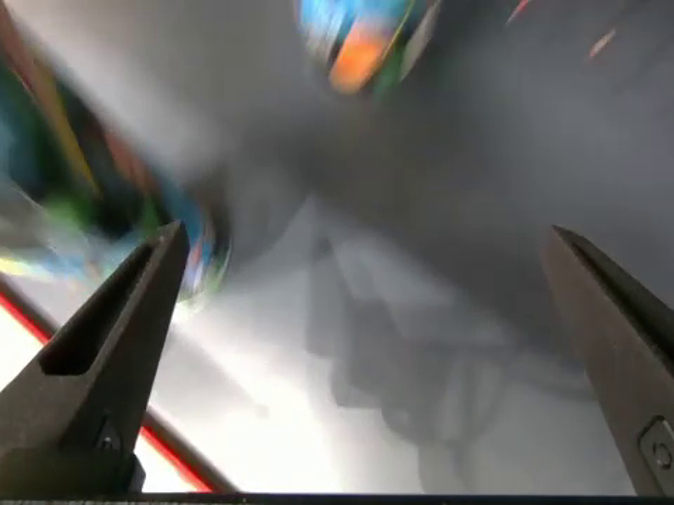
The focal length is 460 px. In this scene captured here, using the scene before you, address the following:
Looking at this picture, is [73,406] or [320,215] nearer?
[73,406]

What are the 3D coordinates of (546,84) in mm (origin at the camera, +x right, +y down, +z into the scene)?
(122, -98, 267)

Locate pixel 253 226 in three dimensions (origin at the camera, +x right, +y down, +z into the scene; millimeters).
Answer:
(-48, -15, 263)

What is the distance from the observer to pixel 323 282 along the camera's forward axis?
251mm

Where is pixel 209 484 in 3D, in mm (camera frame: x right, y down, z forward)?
(-62, 113, 222)

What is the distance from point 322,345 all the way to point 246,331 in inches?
1.63

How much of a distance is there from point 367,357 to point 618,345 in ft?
0.521

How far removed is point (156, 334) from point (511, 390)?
187 millimetres

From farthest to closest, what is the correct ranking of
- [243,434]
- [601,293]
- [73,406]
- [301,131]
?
[301,131] > [243,434] > [601,293] > [73,406]

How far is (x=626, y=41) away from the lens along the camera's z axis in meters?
0.247

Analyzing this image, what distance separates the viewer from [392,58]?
228 mm

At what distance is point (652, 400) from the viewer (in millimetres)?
79

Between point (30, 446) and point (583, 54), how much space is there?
302 mm

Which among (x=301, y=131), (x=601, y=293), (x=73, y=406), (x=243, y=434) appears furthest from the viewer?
(x=301, y=131)

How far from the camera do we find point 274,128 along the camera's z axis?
0.283 m

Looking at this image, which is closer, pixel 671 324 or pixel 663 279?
pixel 671 324

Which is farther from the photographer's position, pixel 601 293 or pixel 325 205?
pixel 325 205

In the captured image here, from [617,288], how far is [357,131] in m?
0.205

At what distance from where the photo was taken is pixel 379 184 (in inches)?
10.48

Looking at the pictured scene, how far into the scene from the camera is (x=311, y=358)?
0.240 m

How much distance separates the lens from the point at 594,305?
0.097 m

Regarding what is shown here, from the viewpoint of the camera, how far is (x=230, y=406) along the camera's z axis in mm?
235

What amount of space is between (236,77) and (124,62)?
80mm
